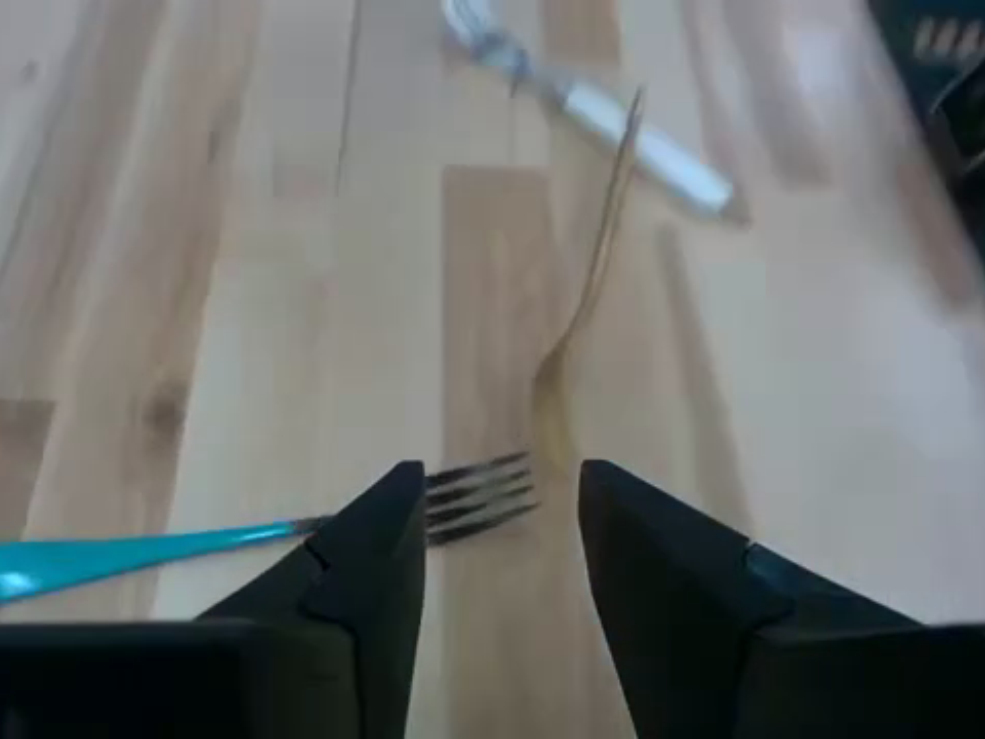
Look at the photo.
Query: If the blue handle were pushed farther away from the gripper in the camera view, which side of the gripper would it end up on, right or left?
Result: Left.
Query: Is the blue handle neither left of the centre nor in the exact middle of the photo?
Result: No.
